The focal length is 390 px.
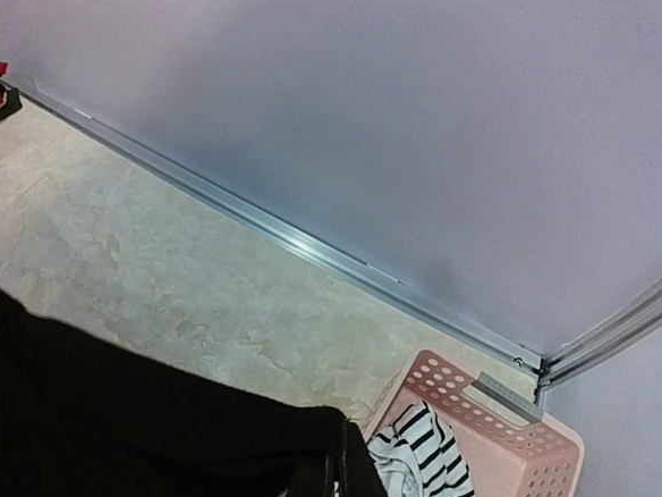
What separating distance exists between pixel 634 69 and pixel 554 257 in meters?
0.200

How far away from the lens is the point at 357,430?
0.086 meters

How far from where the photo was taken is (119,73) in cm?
41.5

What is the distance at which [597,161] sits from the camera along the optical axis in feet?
0.840

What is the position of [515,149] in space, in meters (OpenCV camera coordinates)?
(0.151, -0.081, 0.286)

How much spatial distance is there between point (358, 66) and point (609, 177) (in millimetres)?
230

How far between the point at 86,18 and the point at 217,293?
1.288 ft

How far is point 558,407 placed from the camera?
0.410 meters

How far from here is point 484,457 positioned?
342 mm

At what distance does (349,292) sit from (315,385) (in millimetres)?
114

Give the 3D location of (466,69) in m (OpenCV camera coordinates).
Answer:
(0.103, -0.135, 0.259)

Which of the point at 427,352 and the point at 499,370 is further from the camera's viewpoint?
the point at 499,370

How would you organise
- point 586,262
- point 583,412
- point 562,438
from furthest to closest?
point 583,412
point 586,262
point 562,438

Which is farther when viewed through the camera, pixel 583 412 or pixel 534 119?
pixel 583 412

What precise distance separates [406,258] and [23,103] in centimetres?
66.0

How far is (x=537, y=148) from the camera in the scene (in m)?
0.276

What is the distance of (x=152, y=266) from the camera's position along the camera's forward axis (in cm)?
38.8

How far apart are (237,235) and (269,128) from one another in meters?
0.128

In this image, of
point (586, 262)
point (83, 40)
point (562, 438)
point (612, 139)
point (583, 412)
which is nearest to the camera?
point (612, 139)

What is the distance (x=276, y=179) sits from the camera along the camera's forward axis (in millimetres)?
436

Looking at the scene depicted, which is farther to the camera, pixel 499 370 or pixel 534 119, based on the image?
pixel 499 370

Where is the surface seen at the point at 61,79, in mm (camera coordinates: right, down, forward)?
(-433, -267, 476)

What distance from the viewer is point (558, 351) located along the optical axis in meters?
0.434
